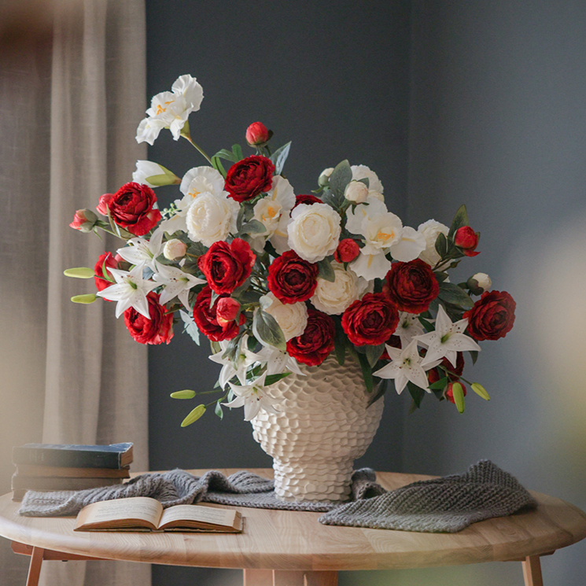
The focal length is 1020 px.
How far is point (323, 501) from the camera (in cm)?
169.5
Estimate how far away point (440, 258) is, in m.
1.645
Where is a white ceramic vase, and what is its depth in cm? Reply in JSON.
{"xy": [318, 430], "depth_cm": 165.5}
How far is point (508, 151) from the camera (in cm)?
217.4
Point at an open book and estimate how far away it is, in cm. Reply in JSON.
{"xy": [156, 517], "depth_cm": 155.1}
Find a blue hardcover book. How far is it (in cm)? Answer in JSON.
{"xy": [74, 455], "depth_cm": 176.4}
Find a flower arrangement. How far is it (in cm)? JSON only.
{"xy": [289, 270], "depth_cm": 153.1}
